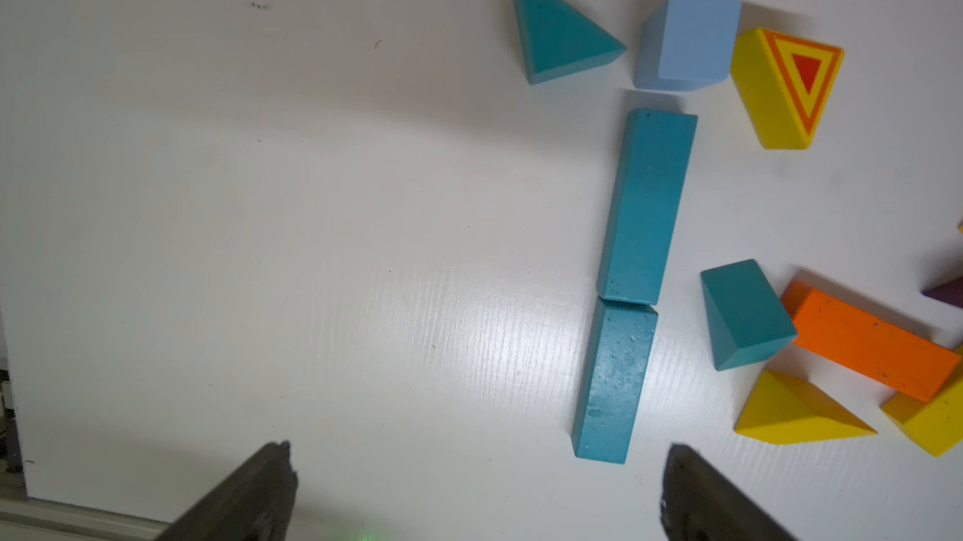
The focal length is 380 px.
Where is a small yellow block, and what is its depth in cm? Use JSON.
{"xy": [790, 414], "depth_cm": 19.5}
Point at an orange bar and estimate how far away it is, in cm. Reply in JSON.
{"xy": [842, 334], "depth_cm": 19.7}
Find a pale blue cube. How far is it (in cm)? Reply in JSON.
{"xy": [688, 39], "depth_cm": 15.7}
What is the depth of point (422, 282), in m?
0.218
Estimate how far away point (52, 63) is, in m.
0.203
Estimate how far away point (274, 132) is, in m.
0.204
